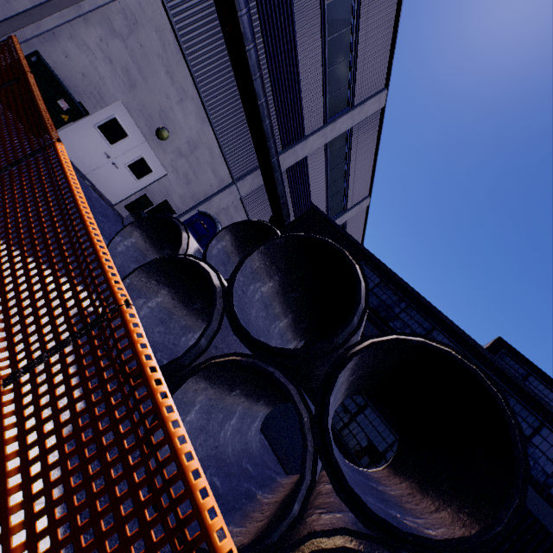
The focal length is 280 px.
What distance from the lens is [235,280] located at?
13.5ft

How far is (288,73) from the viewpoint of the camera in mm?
11484

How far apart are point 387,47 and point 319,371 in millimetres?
16439

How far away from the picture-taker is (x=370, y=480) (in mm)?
5141

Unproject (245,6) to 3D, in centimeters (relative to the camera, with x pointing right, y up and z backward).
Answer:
(-88, 774, -793)

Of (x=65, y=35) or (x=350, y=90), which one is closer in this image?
(x=65, y=35)

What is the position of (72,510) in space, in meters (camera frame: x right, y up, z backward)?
(-1.14, -1.30, -1.54)

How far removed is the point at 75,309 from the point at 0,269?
1526 mm

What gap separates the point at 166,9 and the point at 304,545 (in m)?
12.0

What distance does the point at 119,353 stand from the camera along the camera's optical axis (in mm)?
1913

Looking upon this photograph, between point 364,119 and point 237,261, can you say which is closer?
point 237,261

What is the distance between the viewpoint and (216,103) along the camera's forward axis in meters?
10.7

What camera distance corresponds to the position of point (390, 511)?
123 inches

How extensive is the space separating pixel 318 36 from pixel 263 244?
11.6 m

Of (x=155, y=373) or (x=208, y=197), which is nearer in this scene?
(x=155, y=373)

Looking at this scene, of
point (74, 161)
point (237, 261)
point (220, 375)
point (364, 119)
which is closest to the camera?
point (220, 375)

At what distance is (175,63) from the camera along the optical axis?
9078mm

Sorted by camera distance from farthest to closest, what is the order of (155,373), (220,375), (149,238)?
(149,238) > (220,375) > (155,373)

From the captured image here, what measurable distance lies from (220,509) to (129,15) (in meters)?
11.7

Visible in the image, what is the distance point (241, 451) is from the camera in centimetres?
620

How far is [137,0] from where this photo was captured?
7.63 m

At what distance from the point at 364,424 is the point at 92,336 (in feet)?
31.1

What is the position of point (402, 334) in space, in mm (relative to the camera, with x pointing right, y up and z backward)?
(1557, -722, -3424)
